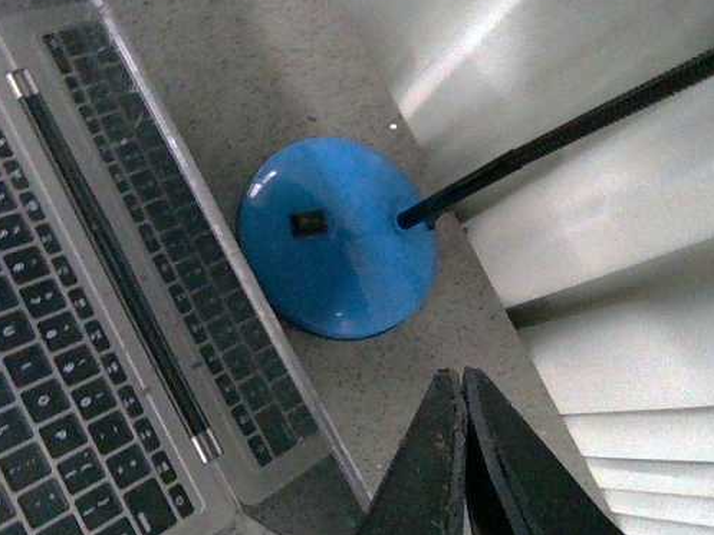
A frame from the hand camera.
[request] Need depth of point (117, 250) from the camera.
A) 0.675 metres
B) 0.322 metres
[reply] B
[request] Need depth of point (573, 412) from the camera.
A) 0.740 metres
B) 0.422 metres
[reply] B
[request] Need depth of point (171, 494) from the camera.
A) 0.297 metres
B) 0.566 metres
[reply] A
